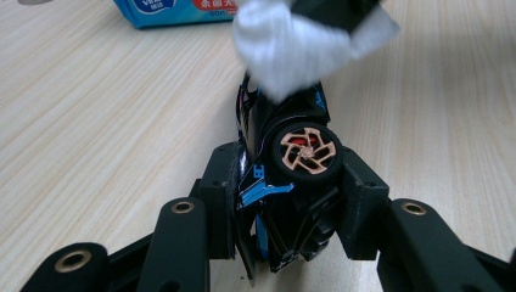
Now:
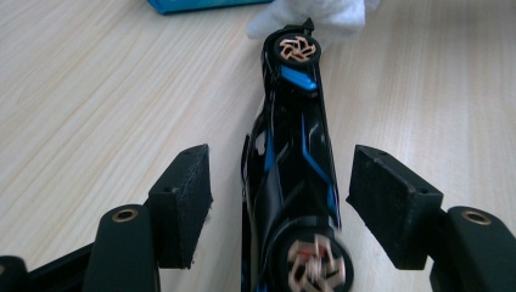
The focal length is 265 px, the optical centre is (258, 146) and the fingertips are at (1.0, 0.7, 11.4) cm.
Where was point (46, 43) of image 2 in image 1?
[13, 54]
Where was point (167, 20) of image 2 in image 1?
[143, 34]
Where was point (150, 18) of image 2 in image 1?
[125, 33]
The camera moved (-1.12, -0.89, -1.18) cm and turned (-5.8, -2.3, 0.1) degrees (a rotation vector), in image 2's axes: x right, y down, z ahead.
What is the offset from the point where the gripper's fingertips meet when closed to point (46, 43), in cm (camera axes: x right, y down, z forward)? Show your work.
In image 1: (13, 54)
Lens distortion: small
Corrected for the turn = (13, 54) rotated by (5.8, 2.3, -0.1) degrees = (23, 27)
Parallax in x = 23 − 46 = -23 px
Pixels from centre = 23 − 258 = -235 px
Depth = (focal length × move right − pixels from centre × move ahead) ÷ parallax = (265 × (-1.12) − (-235) × (-1.18)) ÷ (-23) = (-296.8 − 277.3) ÷ (-23) = -574.1 ÷ (-23) = 25.0 cm
Right of the camera ≈ -20.2 cm
Down from the camera ≈ -9.8 cm
Offset = (right, down, depth) − fingertips = (-20.2, -9.8, 25.0) − (1.0, 0.7, 11.4) = (-21.2, -10.5, 13.6) cm
Between the fingers? no
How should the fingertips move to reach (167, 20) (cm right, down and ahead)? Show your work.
In image 1: (143, 34)
Lens distortion: small
Corrected for the turn = (143, 34) rotated by (5.8, 2.3, -0.1) degrees = (150, 3)
Parallax in x = 150 − 167 = -17 px
Pixels from centre = 150 − 258 = -108 px
Depth = (focal length × move right − pixels from centre × move ahead) ÷ parallax = (265 × (-1.12) − (-108) × (-1.18)) ÷ (-17) = (-296.8 − 127.44) ÷ (-17) = -424.24 ÷ (-17) = 25.0 cm
Right of the camera ≈ -8.6 cm
Down from the camera ≈ -12.0 cm
Offset = (right, down, depth) − fingertips = (-8.6, -12.0, 25.0) − (1.0, 0.7, 11.4) = (-9.6, -12.7, 13.6) cm
Between the fingers? no
